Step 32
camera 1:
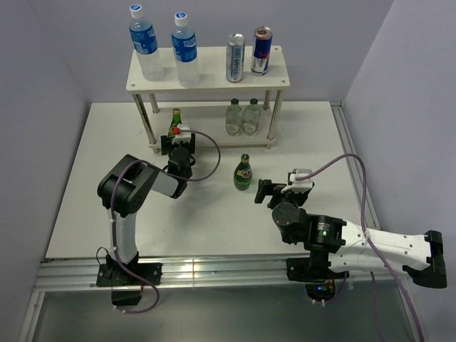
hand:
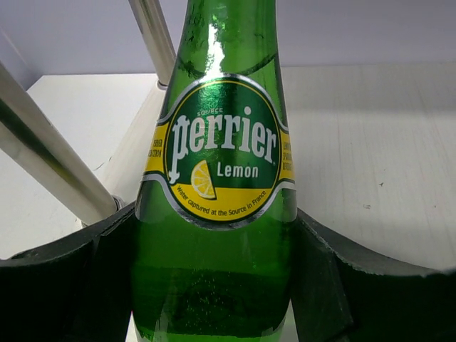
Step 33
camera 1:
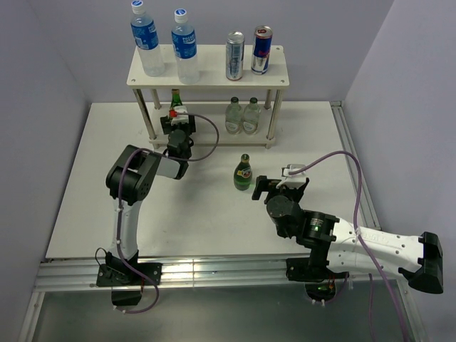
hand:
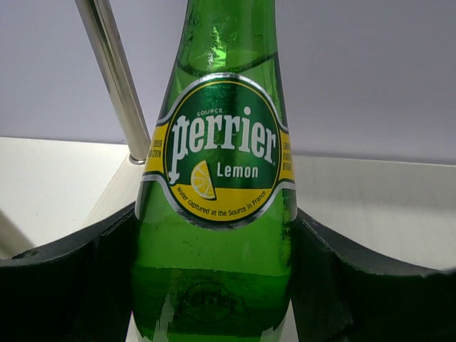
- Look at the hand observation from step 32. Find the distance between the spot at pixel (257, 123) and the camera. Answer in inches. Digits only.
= 3.5
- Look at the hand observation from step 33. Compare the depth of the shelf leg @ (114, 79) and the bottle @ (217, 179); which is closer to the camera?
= bottle
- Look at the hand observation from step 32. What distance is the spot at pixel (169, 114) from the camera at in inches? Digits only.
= 3.6
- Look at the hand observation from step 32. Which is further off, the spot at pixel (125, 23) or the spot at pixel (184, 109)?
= spot at pixel (125, 23)
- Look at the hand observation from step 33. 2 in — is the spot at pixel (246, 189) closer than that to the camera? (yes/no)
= no
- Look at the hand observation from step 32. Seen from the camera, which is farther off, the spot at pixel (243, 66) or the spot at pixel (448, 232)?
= spot at pixel (448, 232)
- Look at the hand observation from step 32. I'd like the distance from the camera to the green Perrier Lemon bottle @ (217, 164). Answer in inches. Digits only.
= 3.3
